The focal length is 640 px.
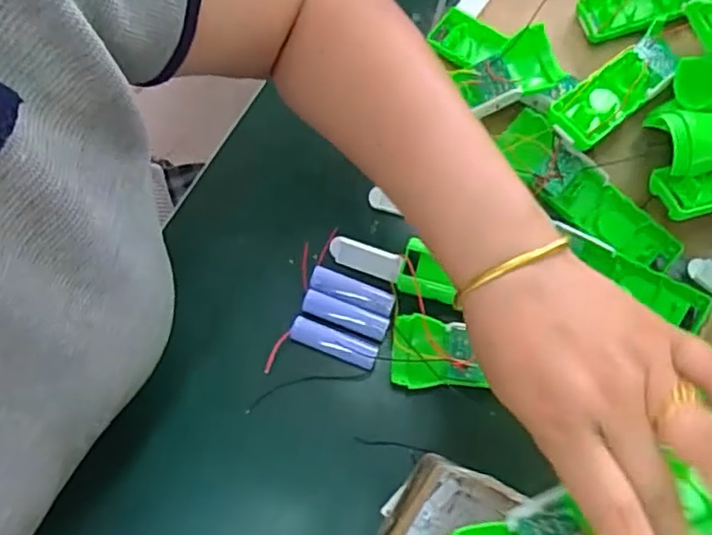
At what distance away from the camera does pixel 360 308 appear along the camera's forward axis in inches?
18.92

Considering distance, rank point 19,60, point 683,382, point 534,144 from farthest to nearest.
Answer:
point 534,144 → point 683,382 → point 19,60

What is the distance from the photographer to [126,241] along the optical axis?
0.300 metres

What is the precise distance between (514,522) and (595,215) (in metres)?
0.282

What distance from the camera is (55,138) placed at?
0.817 ft

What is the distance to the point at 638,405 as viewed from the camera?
0.834 feet

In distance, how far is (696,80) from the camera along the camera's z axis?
0.487 meters

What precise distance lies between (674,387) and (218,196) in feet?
1.245

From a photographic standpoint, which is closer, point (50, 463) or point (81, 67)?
point (81, 67)

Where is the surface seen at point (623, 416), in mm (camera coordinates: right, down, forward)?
(106, 59, 253)

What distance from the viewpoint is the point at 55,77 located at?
0.790ft

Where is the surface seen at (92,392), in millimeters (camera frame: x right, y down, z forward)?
(-129, 61, 316)

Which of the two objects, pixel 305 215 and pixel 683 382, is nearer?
pixel 683 382

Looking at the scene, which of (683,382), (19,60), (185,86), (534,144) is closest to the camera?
(19,60)

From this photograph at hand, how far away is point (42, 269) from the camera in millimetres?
261

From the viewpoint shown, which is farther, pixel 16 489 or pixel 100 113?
pixel 16 489

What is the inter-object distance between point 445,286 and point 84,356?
0.259m

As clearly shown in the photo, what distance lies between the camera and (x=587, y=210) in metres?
0.498

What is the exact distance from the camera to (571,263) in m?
0.298

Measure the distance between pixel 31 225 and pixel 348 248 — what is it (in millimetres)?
271

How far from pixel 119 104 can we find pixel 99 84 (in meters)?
0.015

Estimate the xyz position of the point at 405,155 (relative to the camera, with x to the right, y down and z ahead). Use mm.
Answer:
(26, -59, 338)

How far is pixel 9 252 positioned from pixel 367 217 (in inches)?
12.18
